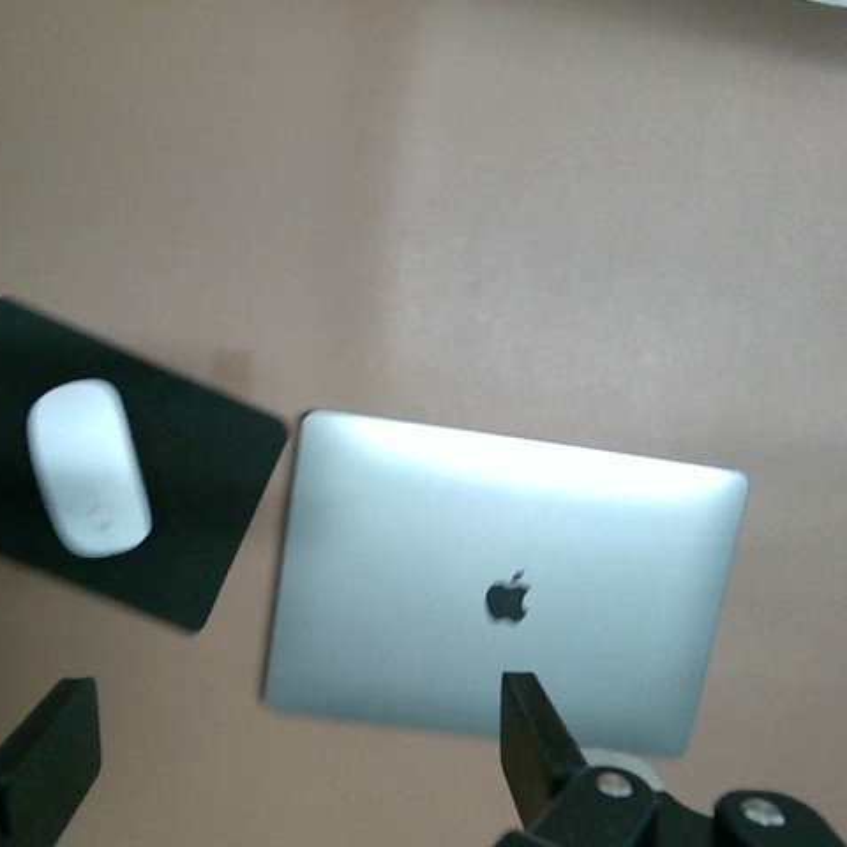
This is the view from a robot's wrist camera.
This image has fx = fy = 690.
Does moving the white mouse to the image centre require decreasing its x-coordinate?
no
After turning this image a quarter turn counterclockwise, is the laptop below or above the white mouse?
above
